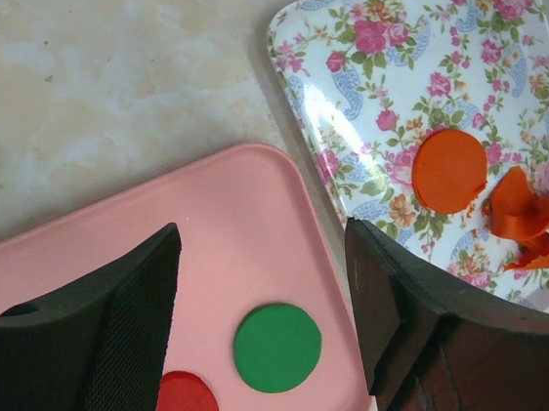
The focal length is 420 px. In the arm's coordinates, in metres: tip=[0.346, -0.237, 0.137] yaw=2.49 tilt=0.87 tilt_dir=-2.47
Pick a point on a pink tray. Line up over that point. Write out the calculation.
Pink tray: at (234, 200)
Where the gripper would land: (214, 201)
Offset right in the image ~ 0.013 m
Offset up in the image ~ 0.000 m
Image right, in the arm's axes = (cos(yaw), sin(yaw)) = (cos(2.49), sin(2.49)) = (-0.795, 0.606)
Image up, in the arm's axes = (-sin(yaw), cos(yaw)) = (-0.606, -0.795)
Move = offset right * image right + offset up * image up = 0.013 * (-0.795, 0.606) + 0.000 * (-0.606, -0.795) = (-0.010, 0.008) m
New position = tip + move = (0.346, -0.237) + (-0.010, 0.008) = (0.336, -0.229) m
Distance to move = sqrt((-0.010)**2 + 0.008**2) = 0.013 m
Lined up already (within 0.02 m)? 0.013 < 0.02, so yes
